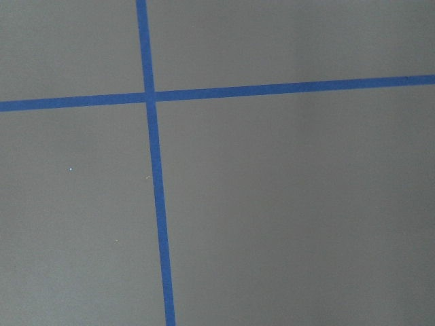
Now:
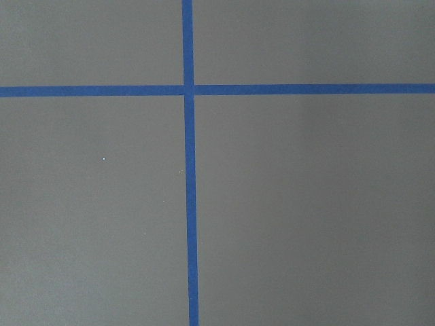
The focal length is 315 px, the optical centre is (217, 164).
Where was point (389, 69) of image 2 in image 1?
[346, 65]
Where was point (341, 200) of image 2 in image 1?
[308, 196]
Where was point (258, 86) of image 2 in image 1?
[218, 89]
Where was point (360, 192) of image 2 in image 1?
[326, 187]
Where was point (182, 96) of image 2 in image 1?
[144, 103]
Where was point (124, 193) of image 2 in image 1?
[93, 202]
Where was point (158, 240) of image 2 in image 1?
[130, 246]
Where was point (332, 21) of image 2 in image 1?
[287, 21]
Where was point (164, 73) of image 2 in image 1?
[124, 81]
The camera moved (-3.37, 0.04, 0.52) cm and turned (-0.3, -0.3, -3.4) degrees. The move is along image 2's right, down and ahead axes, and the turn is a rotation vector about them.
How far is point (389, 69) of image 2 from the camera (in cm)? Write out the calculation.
Match in image 1: (346, 65)
Lens distortion: small
Corrected for the turn = (346, 65) rotated by (0.3, 0.3, 3.4) degrees = (354, 71)
Disparity in x = 354 − 389 = -35 px
Pixels from centre = 354 − 217 = 137 px
Depth = (focal length × move right − pixels from centre × move ahead) ÷ disparity = (315 × (-3.37) − 137 × 0.52) ÷ (-35) = (-1061.55 − 71.24) ÷ (-35) = -1132.79 ÷ (-35) = 32.4 cm
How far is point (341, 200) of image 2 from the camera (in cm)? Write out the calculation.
Match in image 1: (308, 196)
Lens distortion: small
Corrected for the turn = (308, 196) rotated by (0.3, 0.3, 3.4) degrees = (308, 200)
Disparity in x = 308 − 341 = -33 px
Pixels from centre = 308 − 217 = 91 px
Depth = (focal length × move right − pixels from centre × move ahead) ÷ disparity = (315 × (-3.37) − 91 × 0.52) ÷ (-33) = (-1061.55 − 47.32) ÷ (-33) = -1108.87 ÷ (-33) = 33.6 cm
